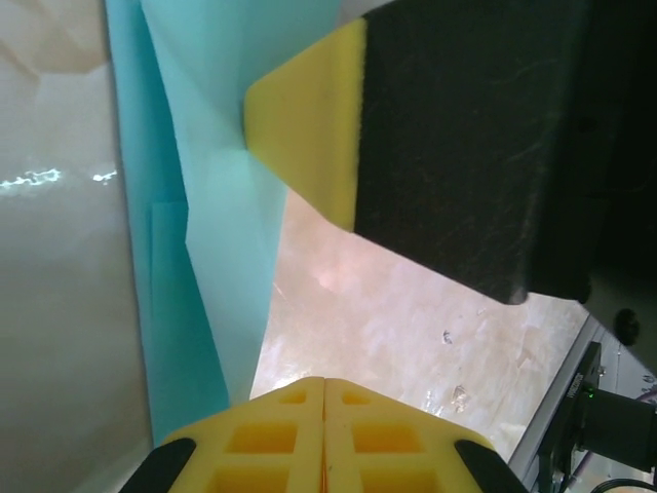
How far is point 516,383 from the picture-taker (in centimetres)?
28.0

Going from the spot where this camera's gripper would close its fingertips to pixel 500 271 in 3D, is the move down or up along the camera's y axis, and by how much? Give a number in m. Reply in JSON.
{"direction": "up", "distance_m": 0.031}

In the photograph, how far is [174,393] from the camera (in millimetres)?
93

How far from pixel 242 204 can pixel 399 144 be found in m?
0.049

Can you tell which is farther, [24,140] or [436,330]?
[436,330]

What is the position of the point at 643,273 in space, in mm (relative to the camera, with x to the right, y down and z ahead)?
(48, 4, 60)

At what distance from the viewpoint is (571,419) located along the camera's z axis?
0.378m

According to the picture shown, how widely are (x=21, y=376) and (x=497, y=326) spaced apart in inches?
9.08

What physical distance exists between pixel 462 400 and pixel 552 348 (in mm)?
180

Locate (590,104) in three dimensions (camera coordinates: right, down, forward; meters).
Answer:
(0.040, -0.022, 0.060)

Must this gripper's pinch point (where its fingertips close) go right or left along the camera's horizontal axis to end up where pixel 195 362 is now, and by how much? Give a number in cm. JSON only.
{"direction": "left", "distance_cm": 3.1}

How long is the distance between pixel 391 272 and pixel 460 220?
0.284 feet

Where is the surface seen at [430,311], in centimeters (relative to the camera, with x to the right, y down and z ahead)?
(4.7, 2.7, 17.6)

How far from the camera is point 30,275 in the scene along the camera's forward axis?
0.232 feet

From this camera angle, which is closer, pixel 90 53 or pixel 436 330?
pixel 90 53

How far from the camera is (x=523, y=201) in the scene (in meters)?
0.063

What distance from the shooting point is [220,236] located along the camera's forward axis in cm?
9.6

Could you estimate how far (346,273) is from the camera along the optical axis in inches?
5.21

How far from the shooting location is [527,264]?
67mm

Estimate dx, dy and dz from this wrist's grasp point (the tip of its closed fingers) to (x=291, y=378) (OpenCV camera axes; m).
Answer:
(-0.010, 0.004, 0.025)

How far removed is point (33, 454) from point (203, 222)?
5.5cm

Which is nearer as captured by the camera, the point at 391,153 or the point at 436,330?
the point at 391,153

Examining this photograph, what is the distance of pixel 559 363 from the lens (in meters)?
0.369

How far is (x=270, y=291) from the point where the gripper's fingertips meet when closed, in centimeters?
3.1

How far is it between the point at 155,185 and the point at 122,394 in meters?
0.045
